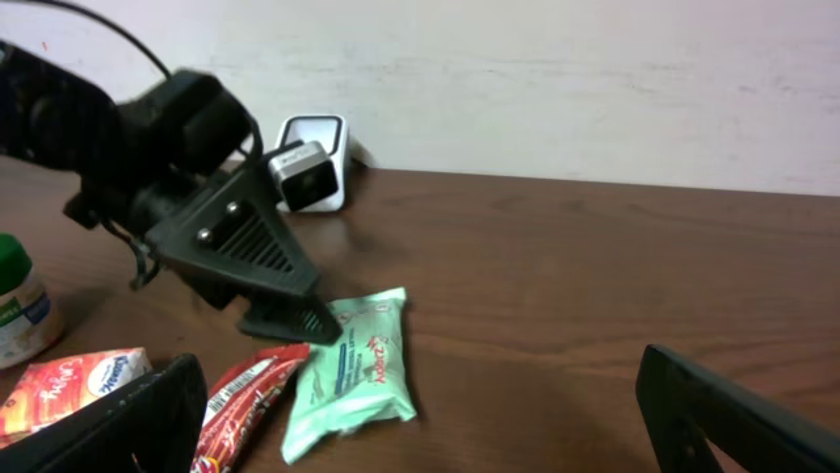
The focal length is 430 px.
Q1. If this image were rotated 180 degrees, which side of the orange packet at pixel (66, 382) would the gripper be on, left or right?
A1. left

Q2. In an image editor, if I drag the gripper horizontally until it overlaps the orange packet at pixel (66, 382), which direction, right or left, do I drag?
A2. left

